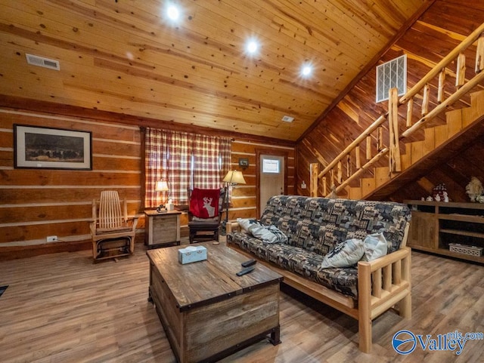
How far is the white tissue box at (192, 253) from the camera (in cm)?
191.3
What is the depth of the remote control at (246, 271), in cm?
169.9
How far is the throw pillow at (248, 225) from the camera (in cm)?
302.3
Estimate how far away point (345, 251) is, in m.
1.80
